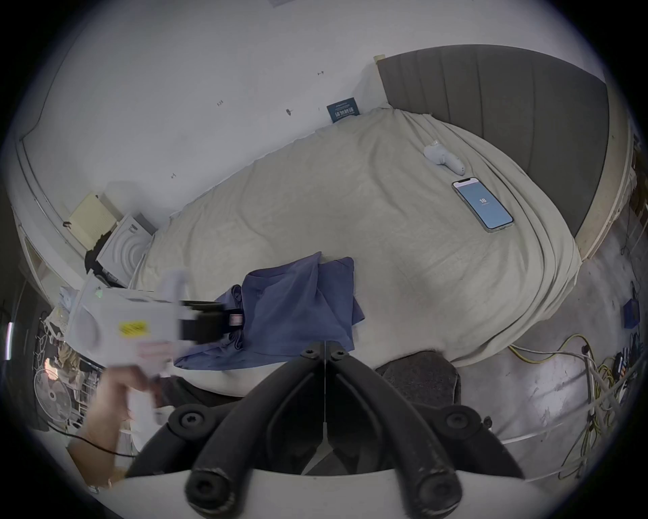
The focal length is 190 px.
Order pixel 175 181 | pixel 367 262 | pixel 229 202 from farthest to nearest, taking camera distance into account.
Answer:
pixel 175 181 > pixel 229 202 > pixel 367 262

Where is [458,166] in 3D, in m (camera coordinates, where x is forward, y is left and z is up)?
(0.320, -0.295, 0.204)

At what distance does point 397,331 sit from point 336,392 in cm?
18.9

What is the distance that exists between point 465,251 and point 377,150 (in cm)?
41.0

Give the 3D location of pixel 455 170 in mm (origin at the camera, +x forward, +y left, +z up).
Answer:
(333, -294, 200)

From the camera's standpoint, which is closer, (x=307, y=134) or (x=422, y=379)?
(x=422, y=379)

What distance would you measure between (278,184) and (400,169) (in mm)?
404

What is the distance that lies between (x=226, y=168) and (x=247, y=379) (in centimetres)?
131.8

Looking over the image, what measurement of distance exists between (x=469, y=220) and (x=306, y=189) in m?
0.41

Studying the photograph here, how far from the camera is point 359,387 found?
0.06m

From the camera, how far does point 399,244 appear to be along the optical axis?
0.31m

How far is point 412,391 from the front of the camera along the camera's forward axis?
16.0 centimetres

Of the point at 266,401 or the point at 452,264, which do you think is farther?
the point at 452,264

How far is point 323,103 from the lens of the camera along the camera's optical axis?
898mm

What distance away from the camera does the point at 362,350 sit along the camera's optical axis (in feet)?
0.80

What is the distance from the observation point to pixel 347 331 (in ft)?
0.84

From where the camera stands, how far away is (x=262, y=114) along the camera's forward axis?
2.973ft

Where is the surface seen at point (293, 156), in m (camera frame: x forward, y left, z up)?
(0.756, 0.133, 0.449)

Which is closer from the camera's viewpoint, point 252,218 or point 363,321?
point 363,321

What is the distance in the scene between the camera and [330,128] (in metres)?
0.87

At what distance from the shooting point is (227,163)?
1.11 meters

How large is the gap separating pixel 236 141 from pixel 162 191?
2.627ft

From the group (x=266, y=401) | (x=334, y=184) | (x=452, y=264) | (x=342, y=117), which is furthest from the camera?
(x=342, y=117)
